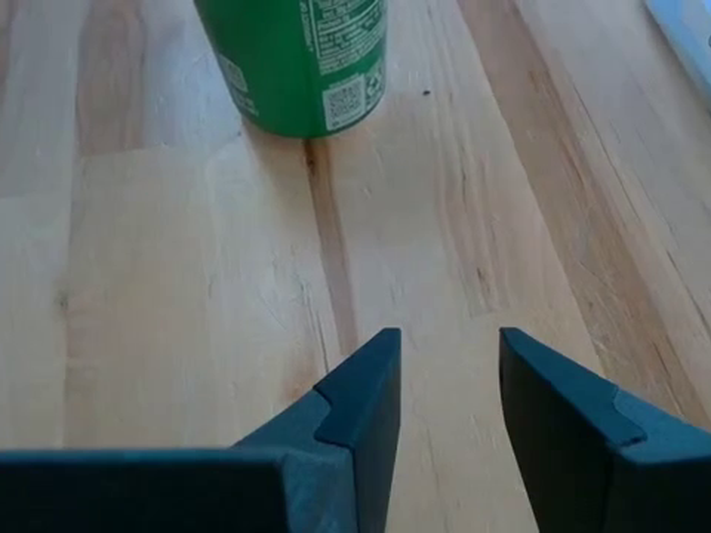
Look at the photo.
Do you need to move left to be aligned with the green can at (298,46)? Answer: yes
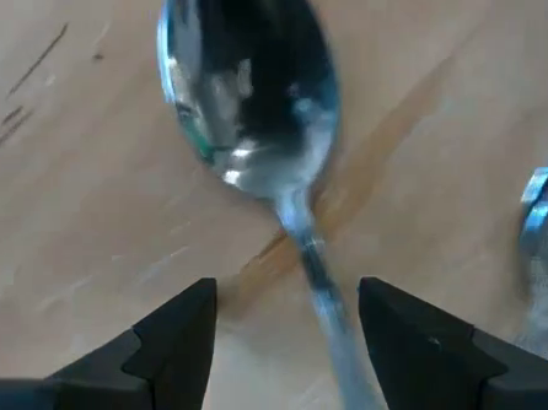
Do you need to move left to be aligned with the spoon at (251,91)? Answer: yes
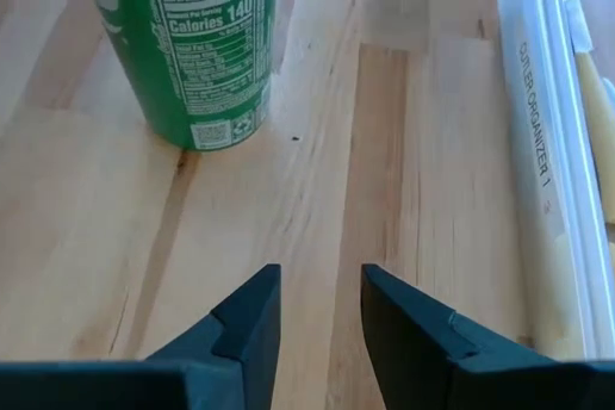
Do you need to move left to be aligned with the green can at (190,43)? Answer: yes
